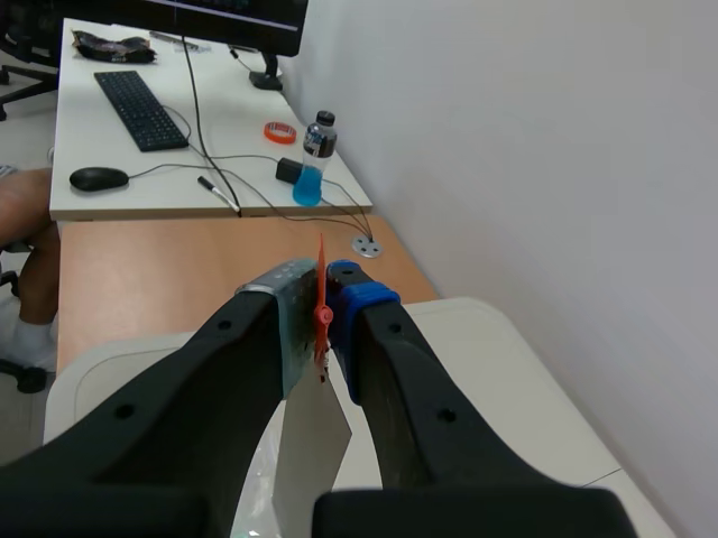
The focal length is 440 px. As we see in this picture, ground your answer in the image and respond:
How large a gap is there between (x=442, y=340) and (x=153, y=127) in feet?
3.048

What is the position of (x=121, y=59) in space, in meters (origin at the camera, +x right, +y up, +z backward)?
(-0.742, 0.630, -1.320)

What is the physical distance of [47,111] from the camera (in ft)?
7.235

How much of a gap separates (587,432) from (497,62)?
613 millimetres

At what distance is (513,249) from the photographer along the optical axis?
780 mm

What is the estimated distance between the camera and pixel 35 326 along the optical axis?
123.5 cm

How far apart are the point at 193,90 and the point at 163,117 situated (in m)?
0.237

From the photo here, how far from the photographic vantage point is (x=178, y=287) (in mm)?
778

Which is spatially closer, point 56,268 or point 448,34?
point 448,34

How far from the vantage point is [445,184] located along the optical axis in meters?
0.919

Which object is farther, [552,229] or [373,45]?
[373,45]

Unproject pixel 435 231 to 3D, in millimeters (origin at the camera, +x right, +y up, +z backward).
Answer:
(154, 76, -958)

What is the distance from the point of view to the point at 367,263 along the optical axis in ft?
3.186

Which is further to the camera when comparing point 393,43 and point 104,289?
point 393,43

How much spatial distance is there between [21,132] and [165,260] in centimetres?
185.5

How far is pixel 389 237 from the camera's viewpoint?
42.21 inches

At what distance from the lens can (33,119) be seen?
83.84 inches
